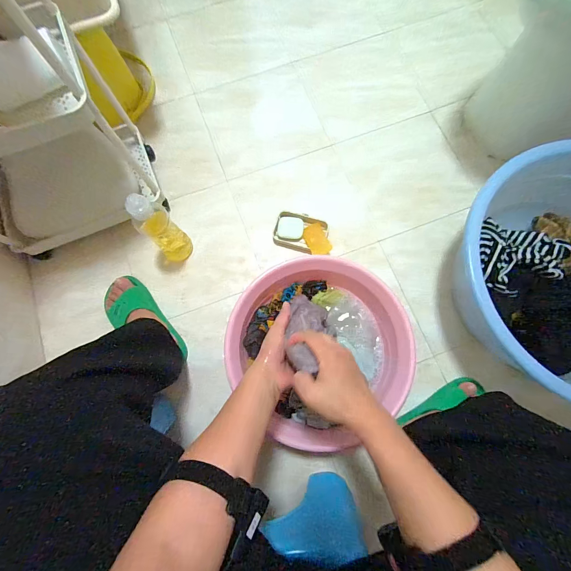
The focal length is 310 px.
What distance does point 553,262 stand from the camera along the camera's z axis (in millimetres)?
590

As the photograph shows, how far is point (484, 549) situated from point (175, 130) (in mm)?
1118

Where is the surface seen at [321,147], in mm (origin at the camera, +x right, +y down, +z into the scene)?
(97, -375, 839)

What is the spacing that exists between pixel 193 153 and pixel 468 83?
0.768 metres

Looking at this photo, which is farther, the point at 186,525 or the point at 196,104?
the point at 196,104

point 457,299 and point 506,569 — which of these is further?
point 457,299

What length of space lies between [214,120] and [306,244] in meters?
0.442

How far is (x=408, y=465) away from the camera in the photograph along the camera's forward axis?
31.0 cm

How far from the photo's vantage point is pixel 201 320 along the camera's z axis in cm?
72.8

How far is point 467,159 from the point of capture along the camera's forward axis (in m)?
0.819

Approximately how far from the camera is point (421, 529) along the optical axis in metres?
0.288

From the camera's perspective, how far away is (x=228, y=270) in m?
0.761

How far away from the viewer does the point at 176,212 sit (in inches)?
31.41

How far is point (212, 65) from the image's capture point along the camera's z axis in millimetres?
906

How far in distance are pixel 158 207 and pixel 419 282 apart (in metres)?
0.608

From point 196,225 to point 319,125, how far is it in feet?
1.505

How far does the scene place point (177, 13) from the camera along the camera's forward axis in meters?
0.958

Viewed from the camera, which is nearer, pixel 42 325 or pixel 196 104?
pixel 42 325

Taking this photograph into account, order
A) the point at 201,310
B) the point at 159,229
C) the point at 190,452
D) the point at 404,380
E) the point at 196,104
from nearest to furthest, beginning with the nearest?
the point at 190,452
the point at 404,380
the point at 159,229
the point at 201,310
the point at 196,104

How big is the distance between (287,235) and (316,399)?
1.577 ft

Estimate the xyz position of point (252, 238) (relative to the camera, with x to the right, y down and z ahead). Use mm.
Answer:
(-82, -118, 774)

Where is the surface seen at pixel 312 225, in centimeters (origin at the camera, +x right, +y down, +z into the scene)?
(6.7, -14.8, 75.8)

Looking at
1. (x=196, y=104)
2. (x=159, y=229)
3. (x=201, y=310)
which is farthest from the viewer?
(x=196, y=104)
